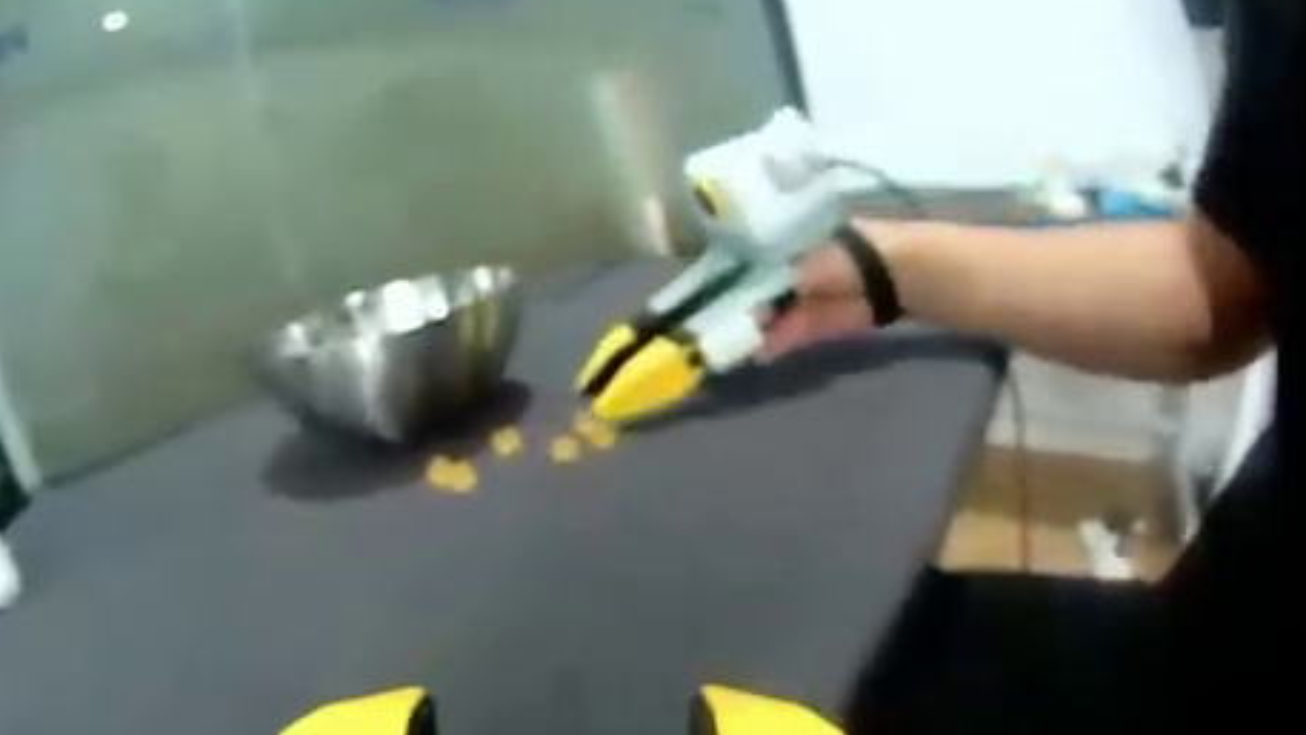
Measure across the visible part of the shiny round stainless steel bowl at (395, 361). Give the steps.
Actual size ~ 15.9 cm
Edge pixels: (279, 400), (518, 320)
Size in pixels = sqrt((518 - 279)**2 + (400 - 320)**2) = 252 px
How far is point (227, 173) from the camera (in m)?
0.612
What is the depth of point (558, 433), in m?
0.361
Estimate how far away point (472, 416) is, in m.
0.421
